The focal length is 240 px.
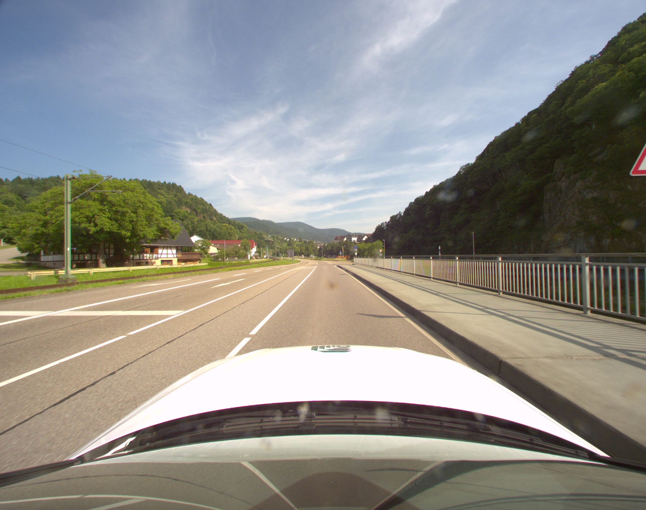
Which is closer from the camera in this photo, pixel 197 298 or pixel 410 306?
pixel 410 306

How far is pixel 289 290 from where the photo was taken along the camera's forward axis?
11.0 metres

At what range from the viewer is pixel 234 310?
6897 millimetres

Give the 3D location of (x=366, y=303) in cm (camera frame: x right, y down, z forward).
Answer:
(121, 155, 756)

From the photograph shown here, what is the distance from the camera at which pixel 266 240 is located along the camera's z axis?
66478 millimetres

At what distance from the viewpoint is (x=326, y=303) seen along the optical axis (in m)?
7.72

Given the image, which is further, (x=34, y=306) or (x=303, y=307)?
(x=34, y=306)

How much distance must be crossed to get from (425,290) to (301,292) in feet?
15.9

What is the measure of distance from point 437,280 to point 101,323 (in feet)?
40.3

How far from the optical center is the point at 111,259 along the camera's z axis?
120 feet

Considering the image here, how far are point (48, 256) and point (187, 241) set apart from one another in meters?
20.4

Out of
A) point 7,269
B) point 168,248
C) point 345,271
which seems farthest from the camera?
point 168,248

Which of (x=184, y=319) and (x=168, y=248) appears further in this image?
(x=168, y=248)

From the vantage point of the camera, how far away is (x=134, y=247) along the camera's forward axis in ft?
115

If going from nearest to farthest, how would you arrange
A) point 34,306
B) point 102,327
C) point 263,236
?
point 102,327
point 34,306
point 263,236

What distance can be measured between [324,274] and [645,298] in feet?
156

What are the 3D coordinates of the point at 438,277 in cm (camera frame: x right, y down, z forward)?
(521, 110, 1134)

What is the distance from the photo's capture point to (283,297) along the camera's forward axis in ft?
29.5

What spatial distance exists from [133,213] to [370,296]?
38.0 meters

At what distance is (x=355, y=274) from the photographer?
18.2 metres

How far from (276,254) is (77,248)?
39.0 meters

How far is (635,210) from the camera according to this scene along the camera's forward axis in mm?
46099

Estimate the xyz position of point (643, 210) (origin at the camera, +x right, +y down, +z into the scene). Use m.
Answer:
(59.07, -7.93, 45.15)
